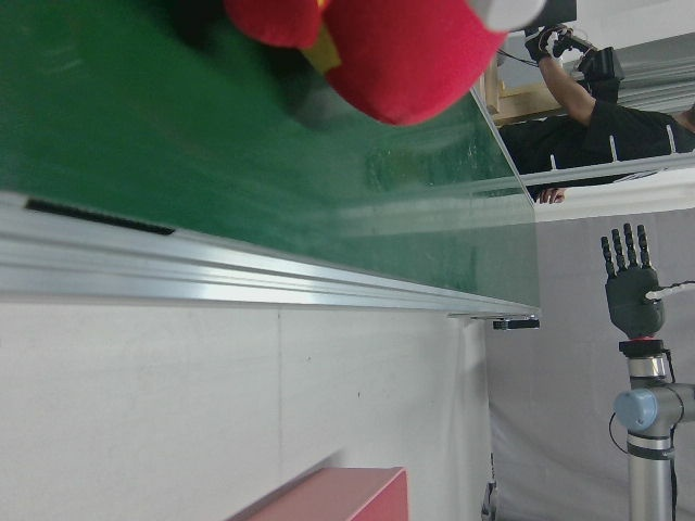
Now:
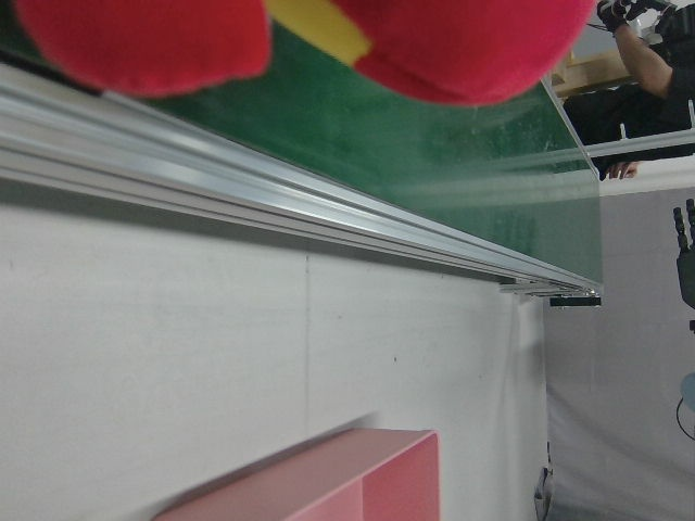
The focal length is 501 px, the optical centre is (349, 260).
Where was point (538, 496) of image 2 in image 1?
[484, 512]
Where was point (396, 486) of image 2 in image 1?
out of view
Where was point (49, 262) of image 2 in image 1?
[36, 334]
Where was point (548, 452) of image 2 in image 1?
[492, 467]
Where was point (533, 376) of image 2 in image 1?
[478, 395]
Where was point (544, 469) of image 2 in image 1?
[489, 484]
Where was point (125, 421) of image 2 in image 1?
[111, 491]
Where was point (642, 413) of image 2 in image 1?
[576, 426]
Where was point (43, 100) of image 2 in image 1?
[130, 247]
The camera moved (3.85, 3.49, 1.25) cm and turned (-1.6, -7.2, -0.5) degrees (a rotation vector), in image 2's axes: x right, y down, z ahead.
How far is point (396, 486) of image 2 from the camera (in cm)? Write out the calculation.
Same point in image 1: out of view, so can't triangulate
Depth by eye: about 59.9 cm
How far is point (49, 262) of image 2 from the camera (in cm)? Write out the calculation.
Same point in image 1: (36, 334)
Lens distortion: small
Corrected for the turn = (36, 334) rotated by (1.6, 7.2, 0.5) degrees = (118, 313)
Parallax in x = 118 - 49 = 69 px
Pixels from centre = 118 - 349 = -231 px
Depth = (focal length * move right - pixels from centre * move ahead) / parallax = (501 * 3.85 - (-231) * 1.25) / 69 = (1928.85 - (-288.75)) / 69 = 2217.6 / 69 = 32.1 cm
